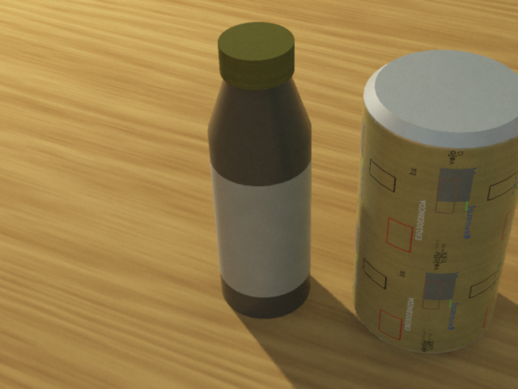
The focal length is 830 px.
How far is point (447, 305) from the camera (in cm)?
35.1
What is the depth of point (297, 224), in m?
0.36
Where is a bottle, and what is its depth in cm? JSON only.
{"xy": [261, 173], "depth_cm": 33.9}
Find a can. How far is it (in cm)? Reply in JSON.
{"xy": [435, 198], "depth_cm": 31.5}
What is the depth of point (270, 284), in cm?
38.1
